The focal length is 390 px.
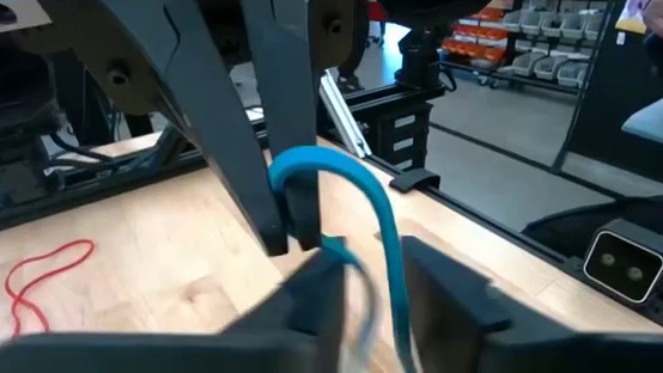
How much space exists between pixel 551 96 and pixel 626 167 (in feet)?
4.110

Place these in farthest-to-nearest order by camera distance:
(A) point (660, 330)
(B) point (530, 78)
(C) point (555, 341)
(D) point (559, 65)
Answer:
(B) point (530, 78) > (D) point (559, 65) > (A) point (660, 330) > (C) point (555, 341)

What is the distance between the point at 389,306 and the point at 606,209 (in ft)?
1.896

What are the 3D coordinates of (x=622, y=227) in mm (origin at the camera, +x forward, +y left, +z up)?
(272, -210, -30)

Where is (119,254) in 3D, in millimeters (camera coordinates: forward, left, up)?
(365, 199, -64)

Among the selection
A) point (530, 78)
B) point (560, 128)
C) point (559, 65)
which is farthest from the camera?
point (530, 78)

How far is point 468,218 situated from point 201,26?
0.356 m

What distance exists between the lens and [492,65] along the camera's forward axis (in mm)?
3332

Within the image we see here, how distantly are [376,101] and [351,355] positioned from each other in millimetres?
470

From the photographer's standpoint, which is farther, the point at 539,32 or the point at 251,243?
the point at 539,32

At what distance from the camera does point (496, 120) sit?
2.724 m

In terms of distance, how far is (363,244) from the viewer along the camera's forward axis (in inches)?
14.03

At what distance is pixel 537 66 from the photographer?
3.002m

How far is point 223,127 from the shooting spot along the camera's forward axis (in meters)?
0.076

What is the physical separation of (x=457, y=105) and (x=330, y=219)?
288.0 centimetres

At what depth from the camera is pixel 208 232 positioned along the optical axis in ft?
1.270

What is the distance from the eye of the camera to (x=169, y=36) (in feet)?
0.250

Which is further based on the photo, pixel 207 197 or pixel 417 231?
pixel 207 197

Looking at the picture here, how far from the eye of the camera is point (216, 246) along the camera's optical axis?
1.205ft

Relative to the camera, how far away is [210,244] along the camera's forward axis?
370 mm

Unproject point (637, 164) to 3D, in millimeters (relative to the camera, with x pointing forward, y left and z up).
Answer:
(1889, -1528, 111)

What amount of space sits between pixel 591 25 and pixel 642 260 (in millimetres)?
3182

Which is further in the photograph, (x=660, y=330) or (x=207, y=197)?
(x=207, y=197)
